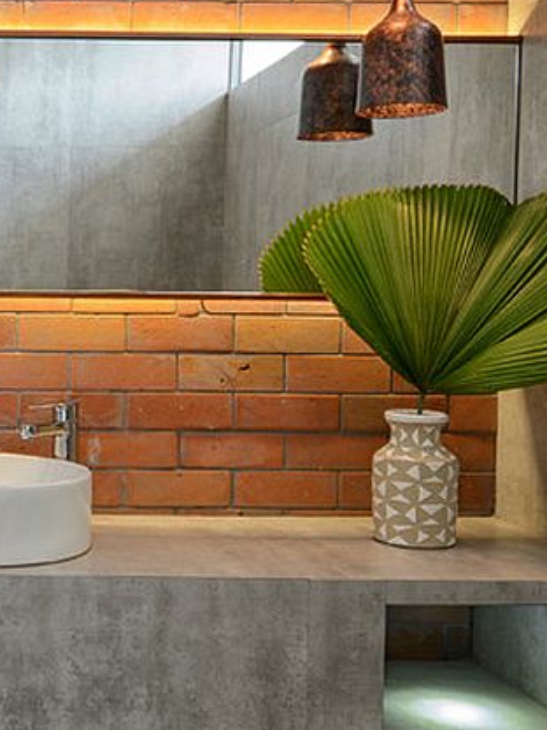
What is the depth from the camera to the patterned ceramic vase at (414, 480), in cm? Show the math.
Edges: (418, 408), (414, 551)
Physical size across the line of sight ≈ 29.2 cm
Size in pixels = sqrt((418 - 414)^2 + (551 - 408)^2) = 143 px
Focal length ≈ 1240 px
Depth = focal length * physical size / size in pixels = 1240 * 29.2 / 143 = 253.2 cm
